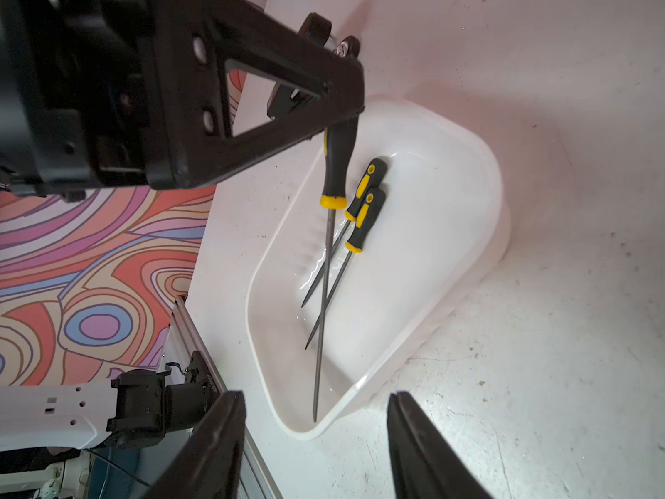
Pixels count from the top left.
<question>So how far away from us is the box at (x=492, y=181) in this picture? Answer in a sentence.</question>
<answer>The camera is separated from the box at (x=492, y=181) by 6 in.</answer>
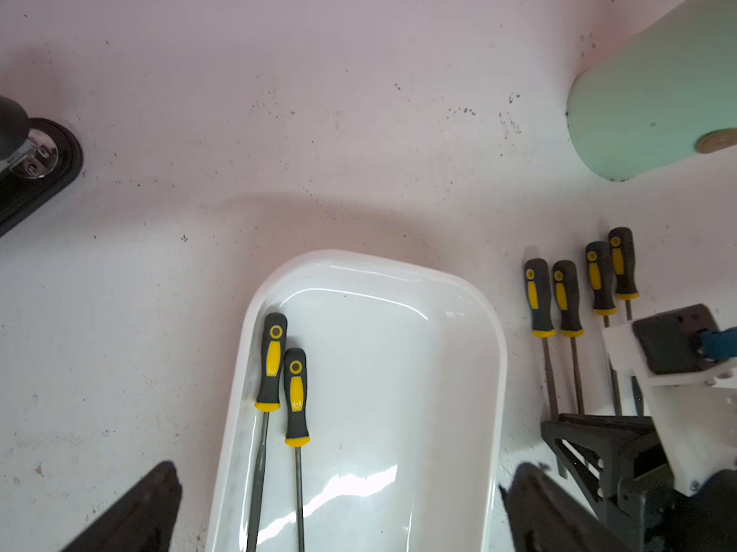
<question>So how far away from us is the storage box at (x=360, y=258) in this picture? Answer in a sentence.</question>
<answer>The camera is separated from the storage box at (x=360, y=258) by 8 in.</answer>
